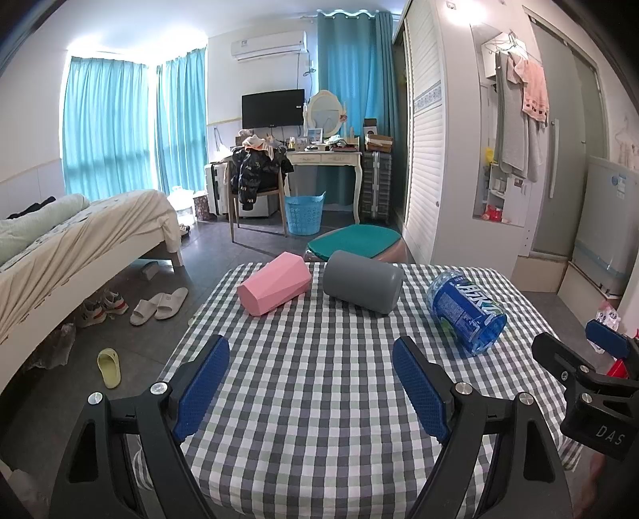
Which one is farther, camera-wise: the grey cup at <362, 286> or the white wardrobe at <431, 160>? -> white wardrobe
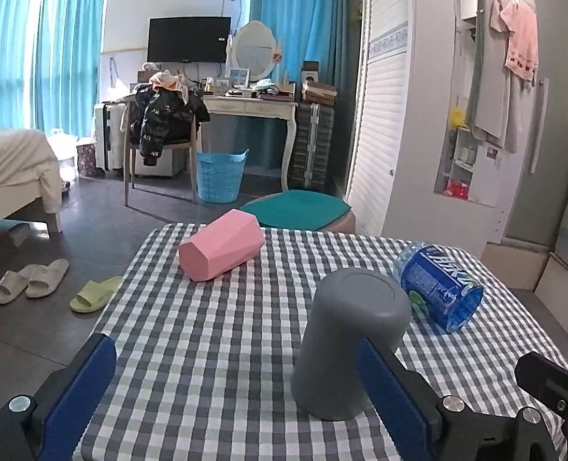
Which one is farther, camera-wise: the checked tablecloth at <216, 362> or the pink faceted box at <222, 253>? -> pink faceted box
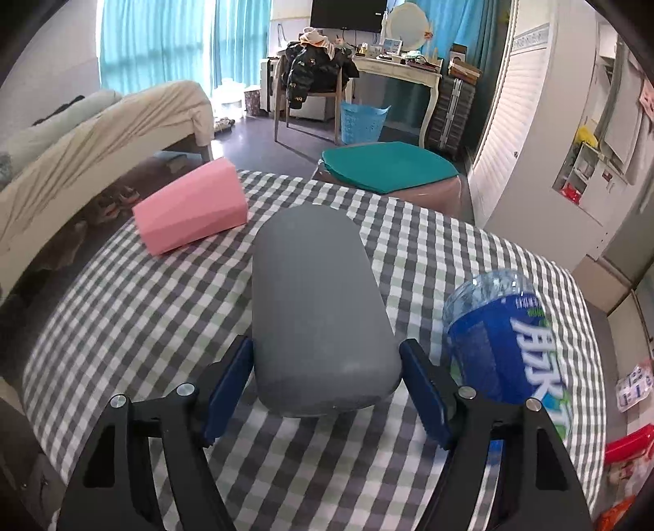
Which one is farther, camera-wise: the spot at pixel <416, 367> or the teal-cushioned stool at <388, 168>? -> teal-cushioned stool at <388, 168>
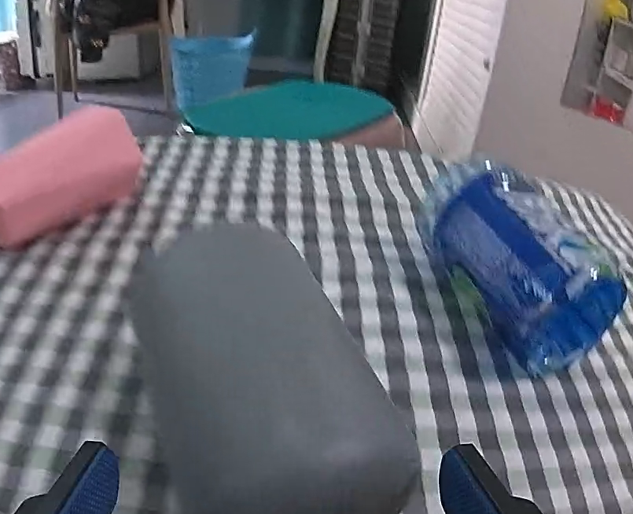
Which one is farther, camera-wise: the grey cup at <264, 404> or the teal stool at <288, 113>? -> teal stool
